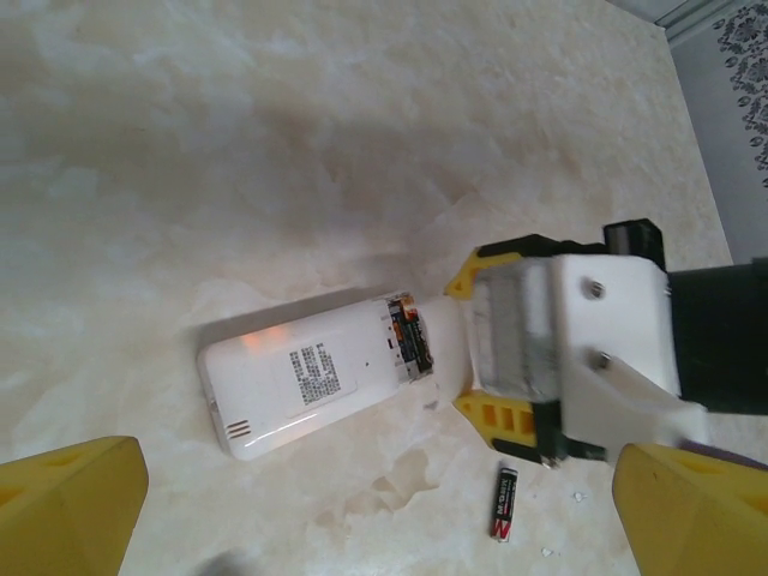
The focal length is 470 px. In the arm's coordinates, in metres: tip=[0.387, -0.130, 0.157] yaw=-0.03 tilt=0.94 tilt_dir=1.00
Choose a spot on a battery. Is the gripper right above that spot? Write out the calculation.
Battery: pixel (508, 477)
Where the gripper would land: (190, 451)
Error right in the image ≈ 0.195 m
Error up in the image ≈ -0.014 m
Image right, in the arm's axes = (cos(yaw), sin(yaw)) = (cos(-0.03), sin(-0.03)) = (1.000, -0.030)
Image up, in the arm's axes = (-sin(yaw), cos(yaw)) = (0.030, 1.000)
Move = error right × image right + error up × image up = 0.195 × (1.000, -0.030) + (-0.014) × (0.030, 1.000) = (0.195, -0.020) m
Goal = tip + move = (0.387, -0.130) + (0.195, -0.020) = (0.582, -0.150) m
Distance to move = √(0.195² + (-0.020)²) = 0.196 m
Lined up (within 0.02 m)? 0.196 ≥ 0.02, so no
